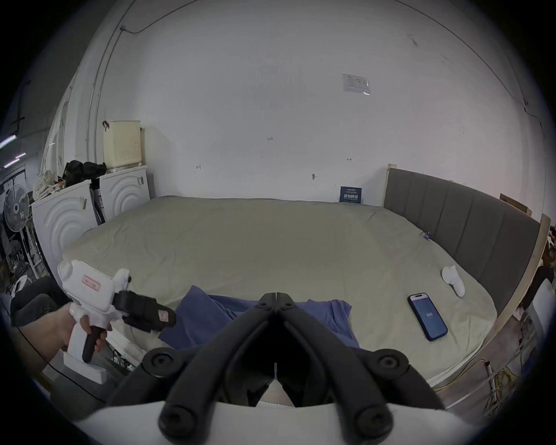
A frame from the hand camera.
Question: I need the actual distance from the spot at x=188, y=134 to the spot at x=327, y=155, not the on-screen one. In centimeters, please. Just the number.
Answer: 120.5

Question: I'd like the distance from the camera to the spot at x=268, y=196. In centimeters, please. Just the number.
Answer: 130.8

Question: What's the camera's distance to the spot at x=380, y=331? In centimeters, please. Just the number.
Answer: 25.7

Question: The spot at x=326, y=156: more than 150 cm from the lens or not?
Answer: No

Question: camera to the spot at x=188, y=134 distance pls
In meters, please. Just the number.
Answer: 1.191

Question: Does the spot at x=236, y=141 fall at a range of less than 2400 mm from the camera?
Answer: Yes

